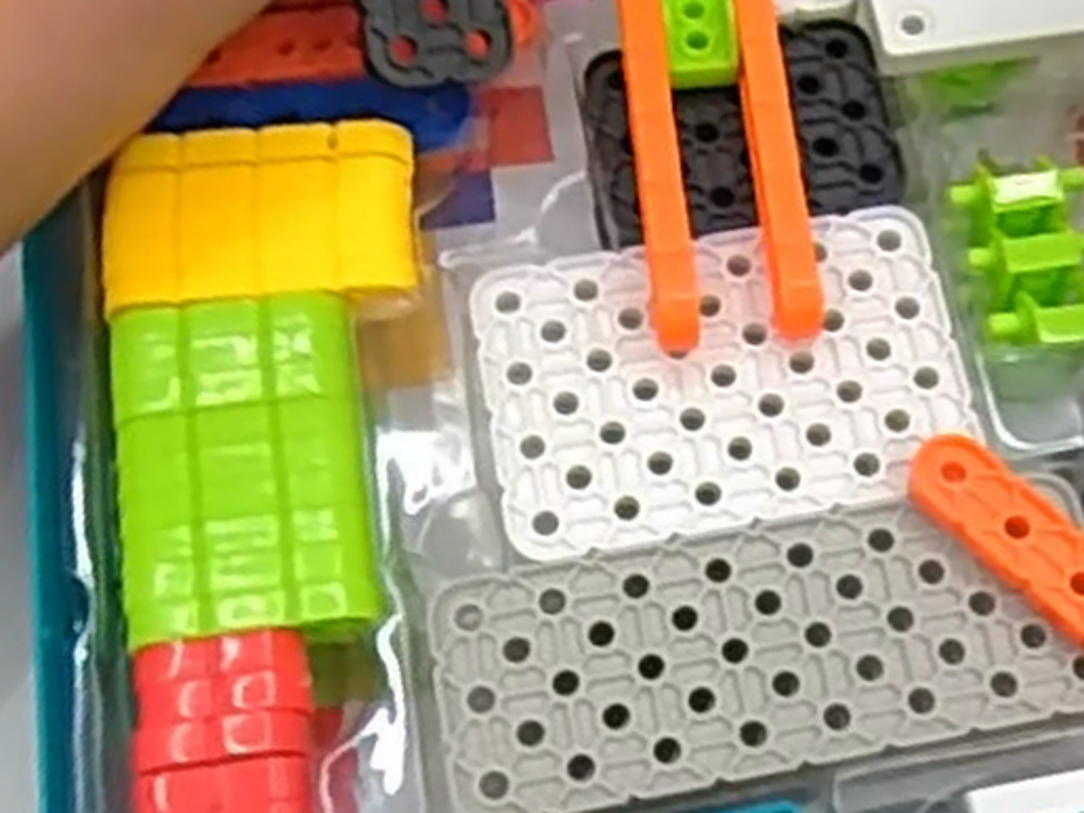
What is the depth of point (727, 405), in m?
0.25
